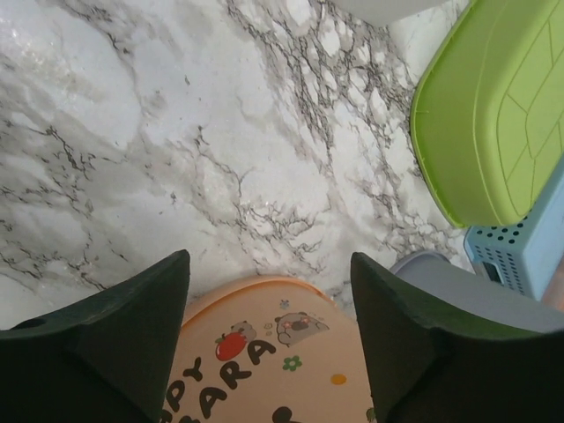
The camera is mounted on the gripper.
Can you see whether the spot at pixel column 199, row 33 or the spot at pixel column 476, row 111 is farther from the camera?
The spot at pixel column 476, row 111.
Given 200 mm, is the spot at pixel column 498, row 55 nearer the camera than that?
No.
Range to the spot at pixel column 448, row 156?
401 mm.
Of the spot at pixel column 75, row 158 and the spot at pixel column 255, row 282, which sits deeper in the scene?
The spot at pixel column 255, row 282.
